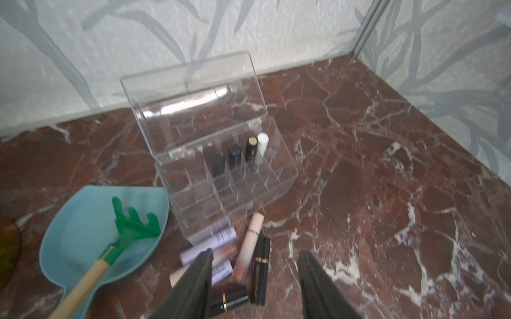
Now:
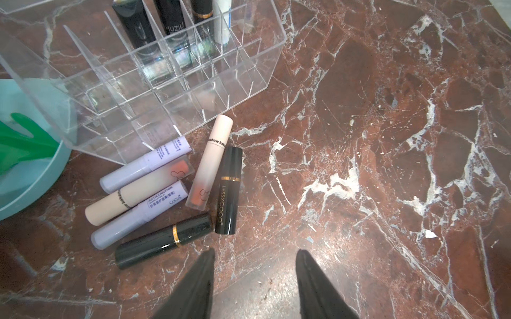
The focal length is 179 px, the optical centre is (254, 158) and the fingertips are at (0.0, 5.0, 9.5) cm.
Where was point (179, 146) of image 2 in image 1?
[230, 234]
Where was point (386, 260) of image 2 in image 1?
out of view
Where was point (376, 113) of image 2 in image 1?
[367, 213]
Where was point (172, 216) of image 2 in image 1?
[221, 286]
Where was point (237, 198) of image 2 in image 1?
[266, 277]
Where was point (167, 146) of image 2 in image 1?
[222, 233]
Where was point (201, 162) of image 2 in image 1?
[242, 246]
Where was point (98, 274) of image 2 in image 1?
out of view
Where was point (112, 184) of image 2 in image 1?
[186, 258]
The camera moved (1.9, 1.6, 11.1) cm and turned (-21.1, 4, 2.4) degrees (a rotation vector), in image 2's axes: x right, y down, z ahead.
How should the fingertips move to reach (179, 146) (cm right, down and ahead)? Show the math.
Same point in image 1: (230, 234)
Lens distortion: small
Without the rotation = (230, 234) rotated by (21.1, -4, -2.4) degrees = (221, 165)
Disparity in x = 221 - 179 = 42 px
Pixels from centre = 221 - 254 = -33 px
Depth = (focal length * move right - pixels from centre * move ahead) / disparity = (179 * 1.9 - (-33) * 11.1) / 42 = (340.1 - (-366.3)) / 42 = 706.4 / 42 = 16.8 cm
Right of the camera = (x - centre x) * depth / focal length = (179 - 254) * 16.8 / 179 = -7.0 cm
Down from the camera = (y - centre y) * depth / focal length = (146 - 158) * 16.8 / 179 = -1.1 cm
From the fingertips = (right, down, depth) - fingertips = (-7.0, -1.1, 16.8) - (0.0, 5.0, 9.5) = (-7.0, -6.1, 7.3) cm
Would closing now pinch that exact spot? no
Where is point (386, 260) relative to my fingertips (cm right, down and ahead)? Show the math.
Same point in image 1: out of view, so can't triangulate
Estimated depth: about 20.5 cm
Right of the camera: about 15.1 cm
Down from the camera: about 11.0 cm
From the fingertips = (right, down, depth) - fingertips = (15.1, 11.0, 20.5) - (0.0, 5.0, 9.5) = (15.1, 6.0, 11.0) cm
Would closing now pinch that exact spot? no
